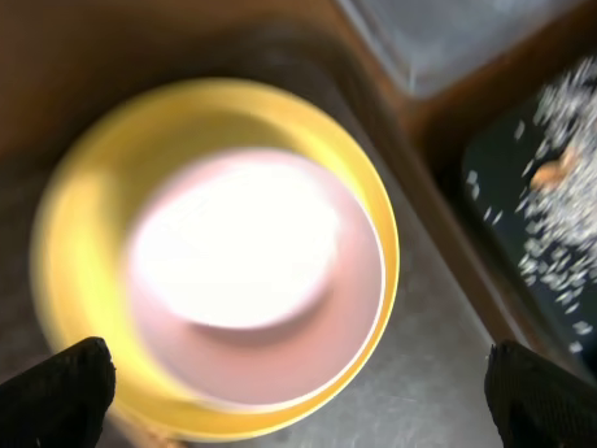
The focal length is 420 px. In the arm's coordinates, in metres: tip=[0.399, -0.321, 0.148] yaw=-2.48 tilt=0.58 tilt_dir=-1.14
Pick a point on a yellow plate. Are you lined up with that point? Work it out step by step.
Yellow plate: pixel (201, 117)
Where the gripper would land: (255, 302)
Gap right in the image ≈ -0.033 m
Gap up in the image ≈ 0.104 m
Image right, in the arm's axes = (cos(yaw), sin(yaw)) = (cos(-2.48), sin(-2.48)) = (-0.789, -0.614)
Image up, in the arm's axes = (-sin(yaw), cos(yaw)) = (0.614, -0.789)
Move = gap right × image right + gap up × image up = -0.033 × (-0.789, -0.614) + 0.104 × (0.614, -0.789) = (0.090, -0.062) m
New position = tip + move = (0.399, -0.321) + (0.090, -0.062) = (0.489, -0.383) m
Distance to move = √(0.090² + (-0.062)²) = 0.109 m
Lined up (within 0.02 m)? 0.109 ≥ 0.02, so no
